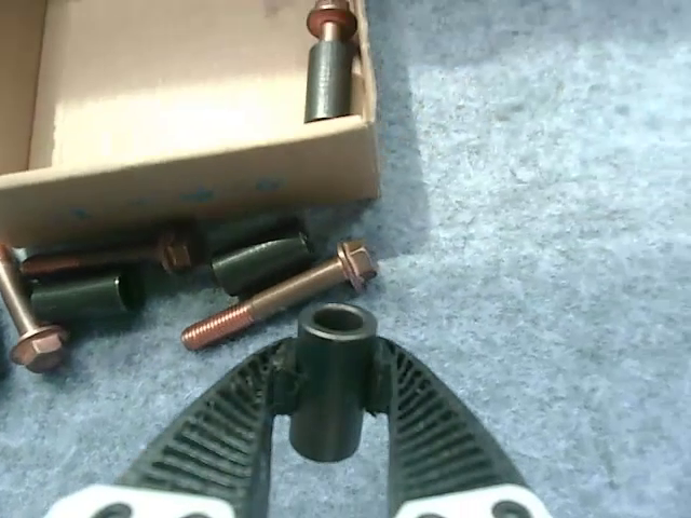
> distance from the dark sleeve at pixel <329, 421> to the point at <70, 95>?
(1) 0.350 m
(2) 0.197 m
2
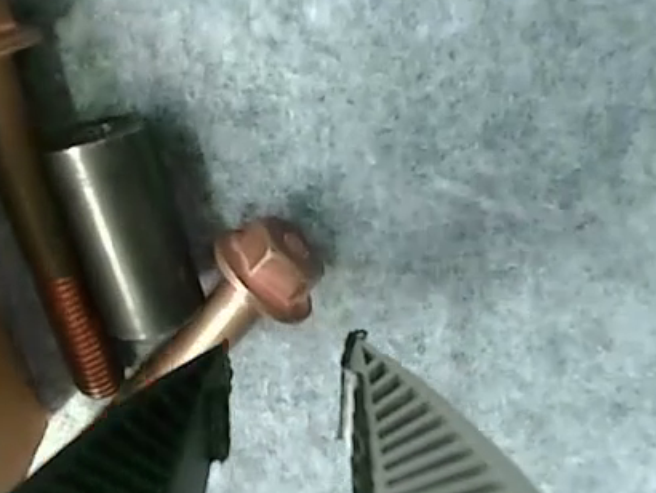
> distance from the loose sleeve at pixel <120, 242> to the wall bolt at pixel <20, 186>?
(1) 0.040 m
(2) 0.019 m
2
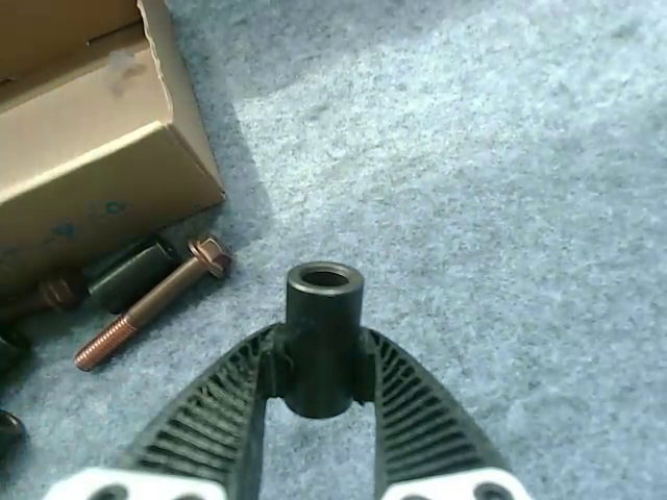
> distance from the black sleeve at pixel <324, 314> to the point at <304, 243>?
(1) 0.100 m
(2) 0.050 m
1
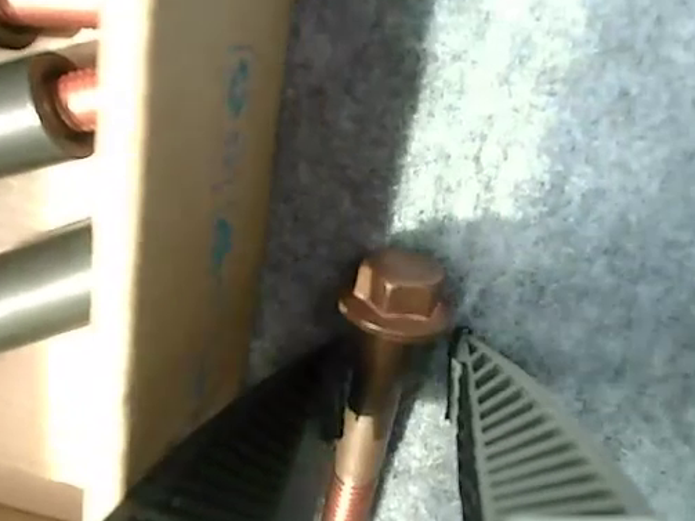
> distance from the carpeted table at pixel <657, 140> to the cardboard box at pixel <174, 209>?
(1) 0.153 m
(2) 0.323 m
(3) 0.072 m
3
